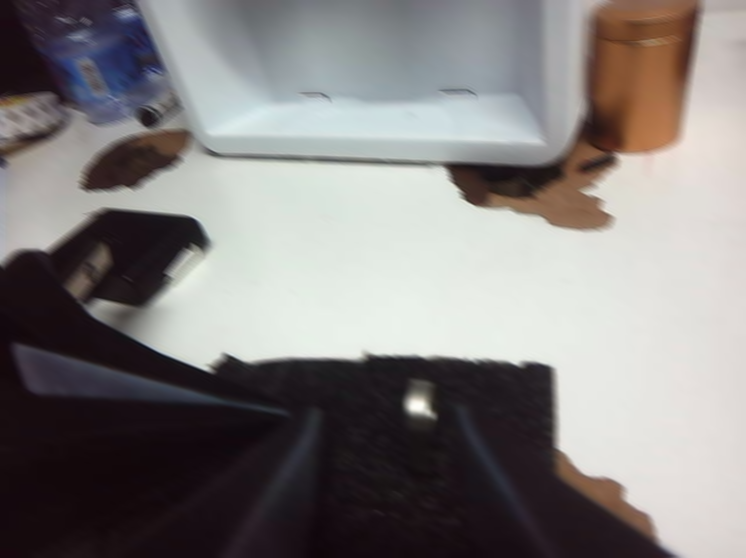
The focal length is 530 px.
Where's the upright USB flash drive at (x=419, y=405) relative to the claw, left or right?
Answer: Right.
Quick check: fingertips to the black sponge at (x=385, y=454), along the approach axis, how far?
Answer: 2.5 centimeters.
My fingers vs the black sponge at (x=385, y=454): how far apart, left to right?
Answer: Right 1.0 centimeters.
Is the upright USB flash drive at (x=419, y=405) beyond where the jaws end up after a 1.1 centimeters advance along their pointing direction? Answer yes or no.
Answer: Yes.
